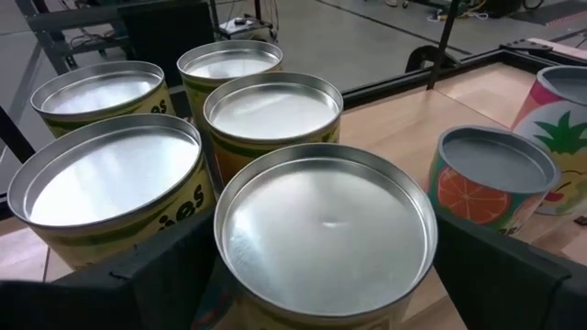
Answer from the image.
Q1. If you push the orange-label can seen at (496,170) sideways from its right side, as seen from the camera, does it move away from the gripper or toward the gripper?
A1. toward the gripper

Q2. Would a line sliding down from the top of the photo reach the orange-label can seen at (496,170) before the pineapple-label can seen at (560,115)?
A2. no

